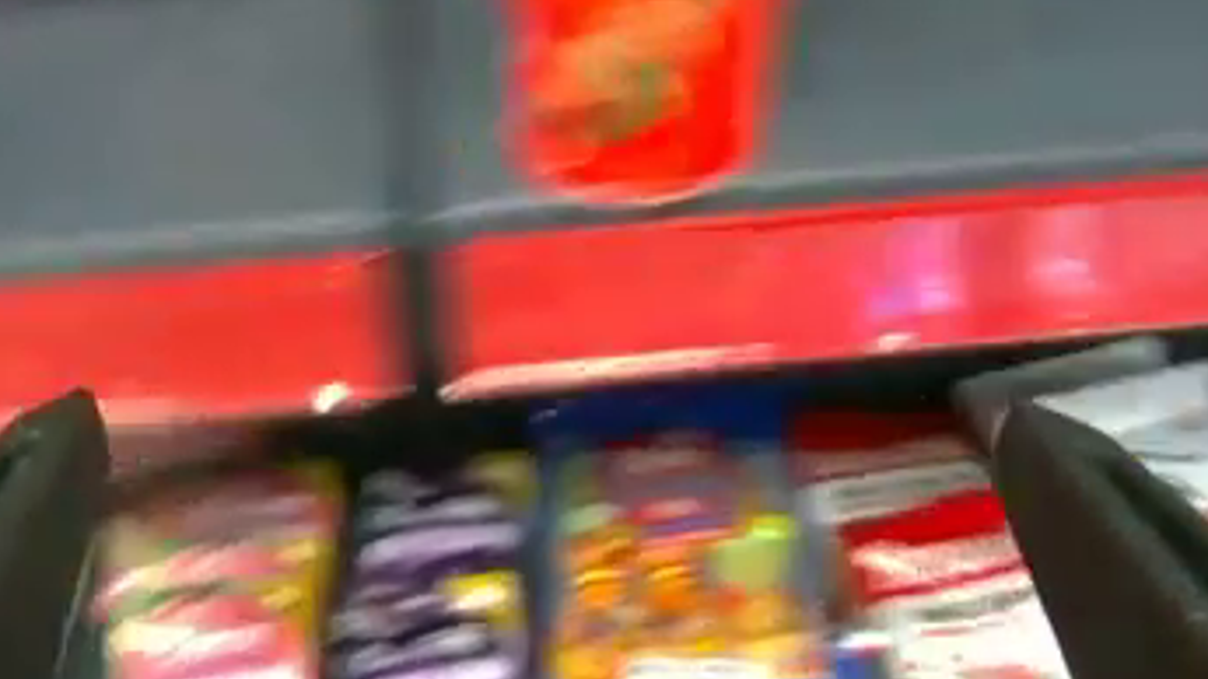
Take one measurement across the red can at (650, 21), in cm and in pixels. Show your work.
Actual span ≈ 6.1 cm
Endpoints: (519, 21), (779, 21)
Span in the image = 779 − 519 = 260 px
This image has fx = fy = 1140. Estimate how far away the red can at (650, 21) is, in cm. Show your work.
Distance = focal length × actual span ÷ span in the image = 1140 × 6.1 ÷ 260 = 26.7 cm
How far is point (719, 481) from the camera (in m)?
0.703
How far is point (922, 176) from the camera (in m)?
0.285
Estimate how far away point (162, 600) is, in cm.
67.7
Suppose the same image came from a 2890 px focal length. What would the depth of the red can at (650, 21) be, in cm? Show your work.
Distance = focal length × actual span ÷ span in the image = 2890 × 6.1 ÷ 260 = 67.8 cm
